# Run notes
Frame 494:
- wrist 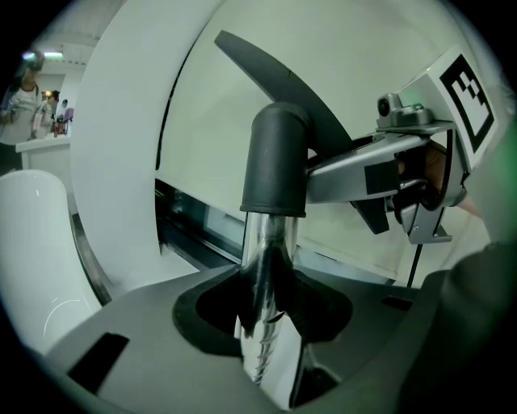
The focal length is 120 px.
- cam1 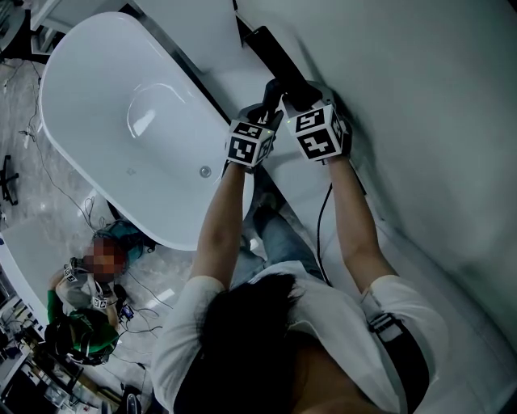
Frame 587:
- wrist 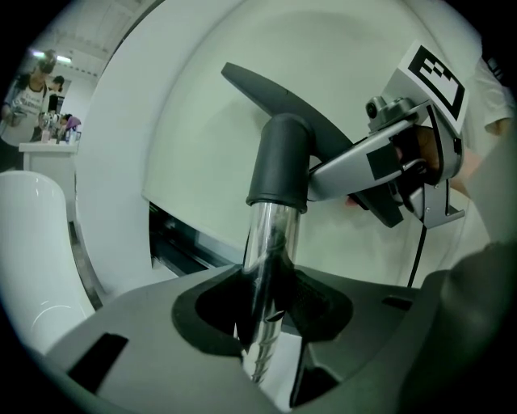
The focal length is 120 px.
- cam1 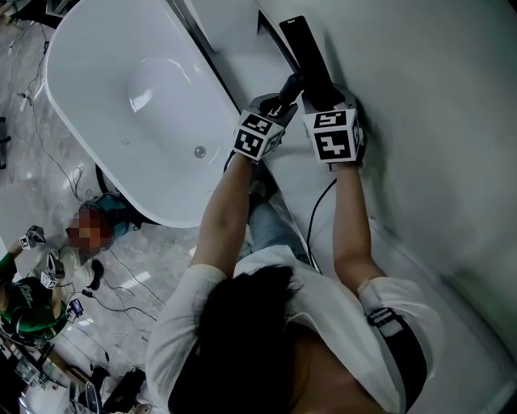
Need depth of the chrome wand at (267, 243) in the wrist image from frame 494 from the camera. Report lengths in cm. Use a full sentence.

The scene depth at the chrome wand at (267, 243) in the wrist image from frame 494 is 7.4 cm.

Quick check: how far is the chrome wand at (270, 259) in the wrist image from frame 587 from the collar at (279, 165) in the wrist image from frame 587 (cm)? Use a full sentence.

The chrome wand at (270, 259) in the wrist image from frame 587 and the collar at (279, 165) in the wrist image from frame 587 sit about 6.8 cm from each other.

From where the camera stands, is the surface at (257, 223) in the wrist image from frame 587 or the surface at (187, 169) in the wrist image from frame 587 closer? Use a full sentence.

Depth-wise, of the surface at (257, 223) in the wrist image from frame 587 and the surface at (187, 169) in the wrist image from frame 587, the nearer is the surface at (257, 223) in the wrist image from frame 587.

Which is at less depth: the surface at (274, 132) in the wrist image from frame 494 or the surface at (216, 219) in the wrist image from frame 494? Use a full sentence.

Checking the surface at (274, 132) in the wrist image from frame 494 against the surface at (216, 219) in the wrist image from frame 494, the one with less depth is the surface at (274, 132) in the wrist image from frame 494.

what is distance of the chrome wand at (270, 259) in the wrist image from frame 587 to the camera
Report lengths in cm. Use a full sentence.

The scene depth at the chrome wand at (270, 259) in the wrist image from frame 587 is 7.8 cm.

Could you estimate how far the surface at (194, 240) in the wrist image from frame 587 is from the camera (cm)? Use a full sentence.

The camera sees the surface at (194, 240) in the wrist image from frame 587 at a depth of 54.1 cm.

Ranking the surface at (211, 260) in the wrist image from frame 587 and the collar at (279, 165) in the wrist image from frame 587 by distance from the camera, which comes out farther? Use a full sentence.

Seen from the camera, of the surface at (211, 260) in the wrist image from frame 587 and the collar at (279, 165) in the wrist image from frame 587 the further one is the surface at (211, 260) in the wrist image from frame 587.

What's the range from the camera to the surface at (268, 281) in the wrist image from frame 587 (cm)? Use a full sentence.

The estimated depth of the surface at (268, 281) in the wrist image from frame 587 from the camera is 7.7 cm.

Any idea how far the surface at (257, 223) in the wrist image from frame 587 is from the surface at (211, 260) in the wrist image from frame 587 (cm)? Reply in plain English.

Straight-line distance, the surface at (257, 223) in the wrist image from frame 587 to the surface at (211, 260) in the wrist image from frame 587: 49.7 cm.

